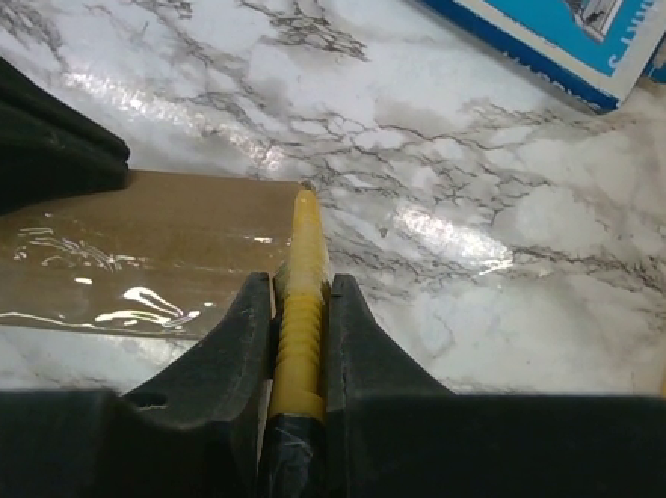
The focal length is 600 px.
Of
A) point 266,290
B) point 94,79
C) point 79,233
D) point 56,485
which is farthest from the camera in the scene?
point 94,79

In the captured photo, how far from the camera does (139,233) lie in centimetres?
21.0

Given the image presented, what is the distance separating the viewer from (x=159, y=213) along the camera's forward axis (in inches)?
8.38

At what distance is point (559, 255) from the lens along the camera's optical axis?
0.41 m

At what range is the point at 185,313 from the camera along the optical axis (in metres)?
0.21

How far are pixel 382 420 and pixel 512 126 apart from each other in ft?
1.29

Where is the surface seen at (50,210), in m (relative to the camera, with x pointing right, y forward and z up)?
(-0.099, 0.207, 0.014)

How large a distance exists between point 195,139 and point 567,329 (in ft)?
0.94

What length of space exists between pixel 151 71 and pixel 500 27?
23.2 cm

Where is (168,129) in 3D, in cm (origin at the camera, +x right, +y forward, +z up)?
(-11.1, 39.5, 8.1)

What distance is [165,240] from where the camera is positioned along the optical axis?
0.690 feet

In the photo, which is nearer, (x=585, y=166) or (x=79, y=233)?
(x=79, y=233)

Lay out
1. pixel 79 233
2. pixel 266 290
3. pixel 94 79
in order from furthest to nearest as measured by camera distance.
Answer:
pixel 94 79 > pixel 79 233 > pixel 266 290

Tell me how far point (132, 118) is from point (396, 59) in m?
0.18

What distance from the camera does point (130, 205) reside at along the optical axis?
0.21 m

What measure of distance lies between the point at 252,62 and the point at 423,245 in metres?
0.17

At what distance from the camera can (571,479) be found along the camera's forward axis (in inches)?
1.54

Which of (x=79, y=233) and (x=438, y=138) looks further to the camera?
(x=438, y=138)

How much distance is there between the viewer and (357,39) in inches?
15.62

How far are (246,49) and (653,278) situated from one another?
12.69 inches

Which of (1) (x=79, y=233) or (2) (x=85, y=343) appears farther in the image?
(2) (x=85, y=343)

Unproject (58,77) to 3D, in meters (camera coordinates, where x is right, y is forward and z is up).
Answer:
(-0.185, 0.390, 0.115)

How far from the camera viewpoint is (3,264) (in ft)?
0.67
